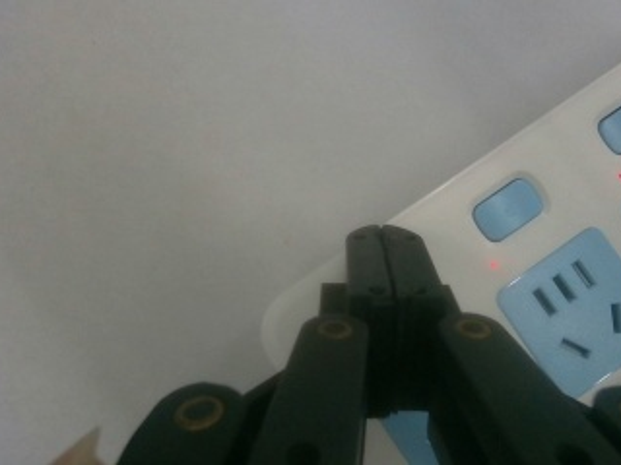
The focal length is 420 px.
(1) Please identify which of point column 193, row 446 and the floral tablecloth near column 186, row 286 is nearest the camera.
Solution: not in frame
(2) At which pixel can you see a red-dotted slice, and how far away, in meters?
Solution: can't see any red-dotted slice
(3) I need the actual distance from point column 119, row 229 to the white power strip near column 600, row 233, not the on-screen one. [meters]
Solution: 0.145 metres
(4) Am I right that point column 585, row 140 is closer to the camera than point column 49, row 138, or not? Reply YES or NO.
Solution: YES
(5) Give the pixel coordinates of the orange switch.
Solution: not in the image
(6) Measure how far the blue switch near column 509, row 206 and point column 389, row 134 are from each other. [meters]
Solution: 0.050 metres
